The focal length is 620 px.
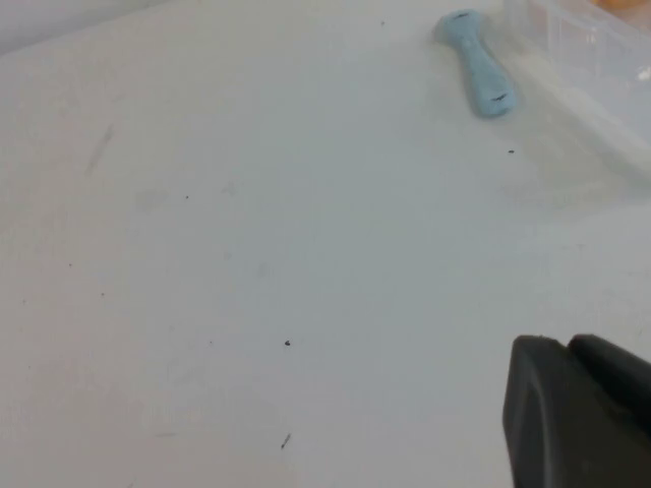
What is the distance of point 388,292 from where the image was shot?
31.2 cm

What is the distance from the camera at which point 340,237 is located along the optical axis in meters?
0.353

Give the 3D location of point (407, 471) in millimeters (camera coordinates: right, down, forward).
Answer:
(31, 86, 242)

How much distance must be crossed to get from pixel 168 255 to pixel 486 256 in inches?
7.62

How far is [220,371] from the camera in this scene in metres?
0.306

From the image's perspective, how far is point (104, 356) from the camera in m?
0.336

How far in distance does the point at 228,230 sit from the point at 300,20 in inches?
11.68

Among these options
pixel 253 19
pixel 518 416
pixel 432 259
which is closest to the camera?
pixel 518 416

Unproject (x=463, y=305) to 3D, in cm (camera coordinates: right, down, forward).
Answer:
(6.4, 2.6, 29.3)

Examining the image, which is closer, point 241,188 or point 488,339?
point 488,339

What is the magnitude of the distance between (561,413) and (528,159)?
11.63 inches

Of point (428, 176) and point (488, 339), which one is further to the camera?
point (428, 176)

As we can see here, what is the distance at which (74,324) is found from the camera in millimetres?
361

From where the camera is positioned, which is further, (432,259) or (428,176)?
(428,176)

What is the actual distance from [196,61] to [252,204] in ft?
0.844

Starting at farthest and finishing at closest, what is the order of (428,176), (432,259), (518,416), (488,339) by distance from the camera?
(428,176), (432,259), (488,339), (518,416)

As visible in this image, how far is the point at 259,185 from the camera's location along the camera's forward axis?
413 mm

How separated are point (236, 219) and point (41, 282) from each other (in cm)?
13.3

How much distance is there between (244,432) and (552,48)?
32.3 centimetres

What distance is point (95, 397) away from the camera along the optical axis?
1.038 feet

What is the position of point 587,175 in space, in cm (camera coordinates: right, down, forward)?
(13.9, -4.0, 33.4)

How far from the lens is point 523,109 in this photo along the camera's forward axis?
391 mm

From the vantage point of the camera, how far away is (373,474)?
0.245 m
